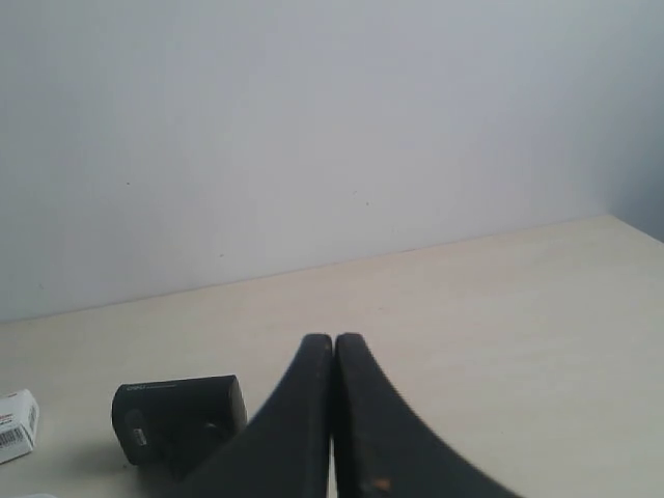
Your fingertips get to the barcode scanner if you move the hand 11.8 centimetres left, 20.1 centimetres down and 21.5 centimetres forward.
